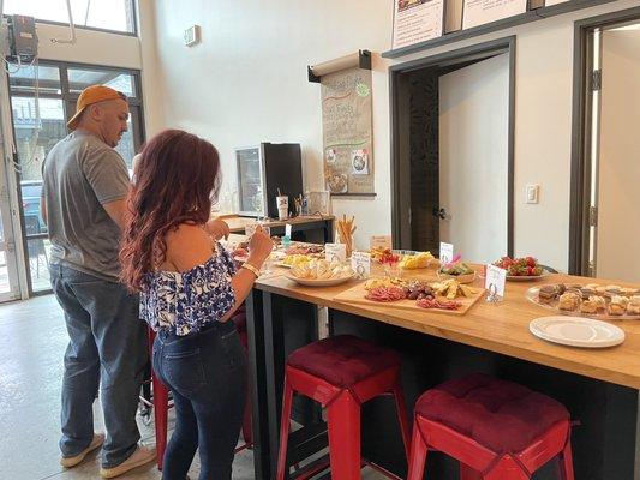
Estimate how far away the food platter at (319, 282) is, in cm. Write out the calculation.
Opposite edges: (287, 277), (352, 278)
True size ≈ 23.2 cm
Size in pixels = √((352 - 287)² + (278 - 277)²) = 65 px
Focal length ≈ 490 px
Depth = focal length · true size / size in pixels = 490 · 23.2 / 65 = 174.9 cm
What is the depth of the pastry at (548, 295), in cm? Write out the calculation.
Opposite edges: (538, 294), (557, 294)
True size ≈ 5.7 cm
Size in pixels = 557 - 538 = 19 px
Depth = focal length · true size / size in pixels = 490 · 5.7 / 19 = 147.0 cm
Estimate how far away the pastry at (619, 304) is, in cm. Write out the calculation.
Opposite edges: (618, 295), (618, 316)
True size ≈ 5.6 cm
Size in pixels = 316 - 295 = 21 px
Depth = focal length · true size / size in pixels = 490 · 5.6 / 21 = 130.7 cm
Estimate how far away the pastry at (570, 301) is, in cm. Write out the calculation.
Opposite edges: (558, 301), (579, 301)
True size ≈ 6.0 cm
Size in pixels = 579 - 558 = 21 px
Depth = focal length · true size / size in pixels = 490 · 6.0 / 21 = 140.0 cm
